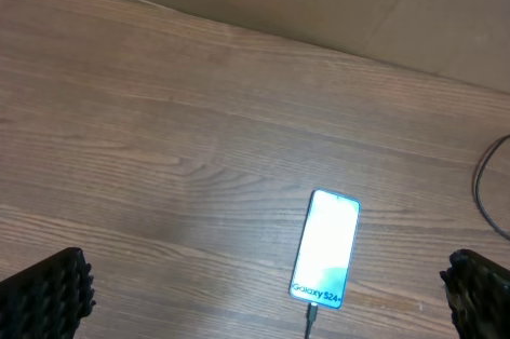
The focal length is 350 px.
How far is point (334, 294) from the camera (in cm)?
49.1
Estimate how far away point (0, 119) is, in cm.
51.2
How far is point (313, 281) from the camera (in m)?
0.493
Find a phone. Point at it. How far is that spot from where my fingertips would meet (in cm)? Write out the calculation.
Where the fingertips would meet: at (256, 269), depth ≈ 9.5 cm
Phone: at (322, 261), depth ≈ 50.3 cm
Ahead = object depth - fingertip depth = 50.3 - 9.5 = 40.8 cm
Right of the fingertips ≈ 9.0 cm
Down from the fingertips ≈ 13.3 cm
Distance = √(ahead² + right² + down²) = √(40.8² + 9.0² + 13.3²) = 43.8 cm
